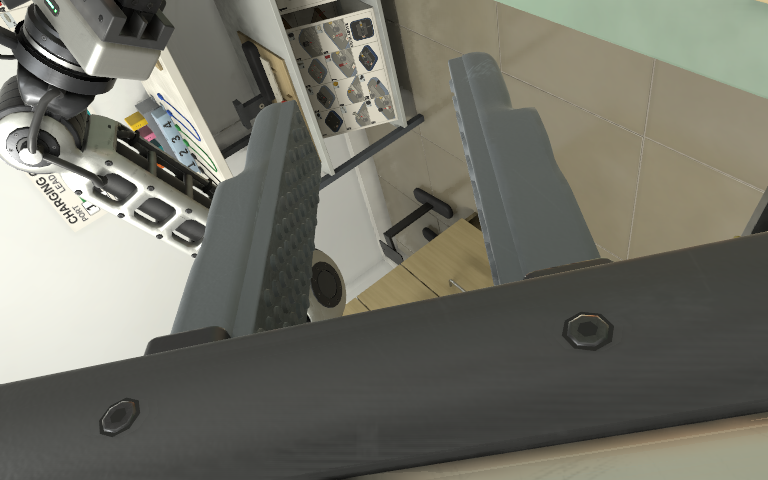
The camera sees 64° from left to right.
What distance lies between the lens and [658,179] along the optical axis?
4.732 ft

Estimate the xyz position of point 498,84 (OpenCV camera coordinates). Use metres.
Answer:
(0.024, -0.032, 0.126)

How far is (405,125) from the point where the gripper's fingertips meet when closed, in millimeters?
2039

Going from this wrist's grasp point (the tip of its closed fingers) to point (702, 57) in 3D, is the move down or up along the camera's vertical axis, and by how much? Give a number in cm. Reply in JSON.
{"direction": "up", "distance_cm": 4.8}

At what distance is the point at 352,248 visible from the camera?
10.049ft

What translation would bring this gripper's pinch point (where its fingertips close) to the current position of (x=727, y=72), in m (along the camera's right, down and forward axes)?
(0.145, -0.040, 0.108)

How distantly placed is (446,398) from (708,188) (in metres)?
1.464

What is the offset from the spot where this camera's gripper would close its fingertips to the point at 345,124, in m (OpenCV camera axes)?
(-0.133, -0.371, 1.980)

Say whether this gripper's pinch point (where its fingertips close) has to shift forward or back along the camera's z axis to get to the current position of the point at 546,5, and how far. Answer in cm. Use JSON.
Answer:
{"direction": "forward", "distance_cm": 16.8}

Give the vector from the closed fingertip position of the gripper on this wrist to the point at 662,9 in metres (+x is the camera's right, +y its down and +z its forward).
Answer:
(0.121, -0.069, 0.115)

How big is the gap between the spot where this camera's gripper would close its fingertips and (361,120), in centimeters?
201.6

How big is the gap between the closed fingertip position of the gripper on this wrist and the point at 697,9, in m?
0.177

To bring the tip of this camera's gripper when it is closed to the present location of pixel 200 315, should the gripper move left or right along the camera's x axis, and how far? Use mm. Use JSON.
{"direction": "left", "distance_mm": 28}

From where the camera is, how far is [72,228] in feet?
6.913

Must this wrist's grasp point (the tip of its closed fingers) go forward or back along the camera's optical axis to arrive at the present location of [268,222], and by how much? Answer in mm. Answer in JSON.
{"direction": "back", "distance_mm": 39}

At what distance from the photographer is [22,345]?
7.287ft

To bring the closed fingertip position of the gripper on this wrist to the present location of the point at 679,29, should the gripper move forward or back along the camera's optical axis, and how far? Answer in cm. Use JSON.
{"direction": "forward", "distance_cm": 11.4}

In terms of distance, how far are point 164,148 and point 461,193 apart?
3.482 feet

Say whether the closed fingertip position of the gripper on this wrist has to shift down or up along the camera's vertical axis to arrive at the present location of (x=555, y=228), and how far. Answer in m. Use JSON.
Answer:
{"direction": "down", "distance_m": 0.029}
